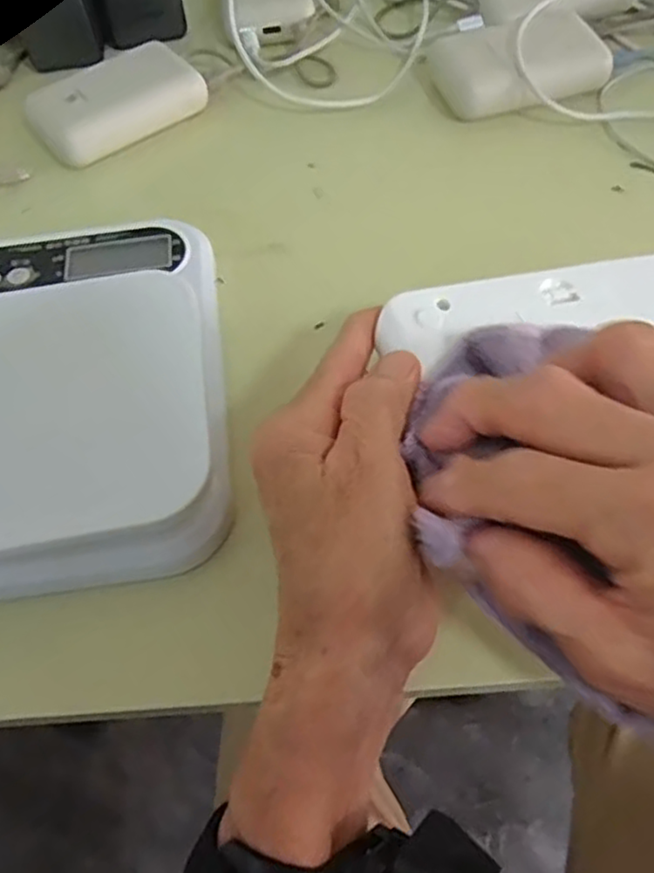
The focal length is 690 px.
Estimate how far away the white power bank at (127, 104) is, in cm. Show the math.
Opposite edges: (38, 138), (192, 65)
Physical size ≈ 10.4 cm
Size in pixels = √((192 - 38)² + (138 - 65)²) = 170 px
Depth = focal length · physical size / size in pixels = 690 · 10.4 / 170 = 42.2 cm
